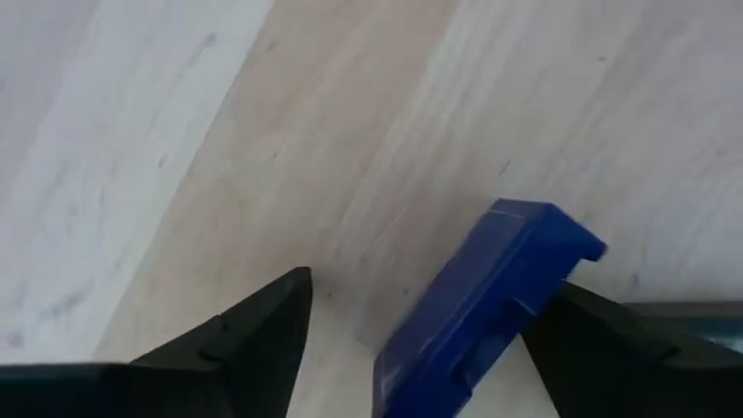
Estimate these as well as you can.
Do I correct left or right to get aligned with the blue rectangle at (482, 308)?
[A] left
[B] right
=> B
